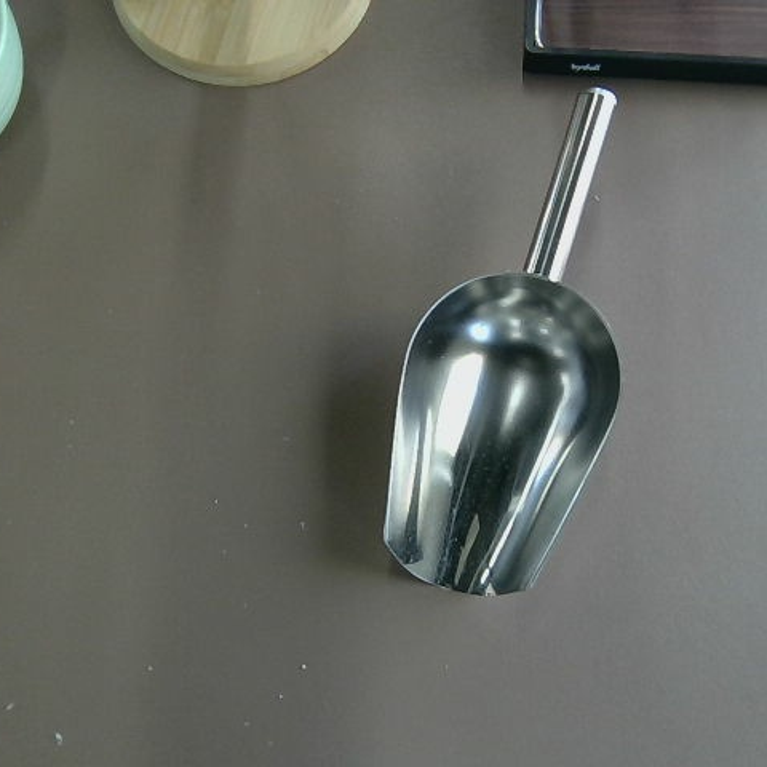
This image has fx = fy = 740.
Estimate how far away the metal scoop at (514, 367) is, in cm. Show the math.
True span ≈ 23.5 cm
Endpoints: (454, 588), (590, 90)
Span in pixels = √((590 - 454)² + (588 - 90)²) = 516 px
Distance = focal length · true span / span in pixels = 740 · 23.5 / 516 = 33.7 cm
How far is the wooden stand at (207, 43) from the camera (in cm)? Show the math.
True span ≈ 11.3 cm
Endpoints: (135, 43), (342, 43)
Span in pixels = 342 - 135 = 207 px
Distance = focal length · true span / span in pixels = 740 · 11.3 / 207 = 40.4 cm
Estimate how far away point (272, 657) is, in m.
0.34
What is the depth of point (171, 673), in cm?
33.6
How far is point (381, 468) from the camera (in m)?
0.36
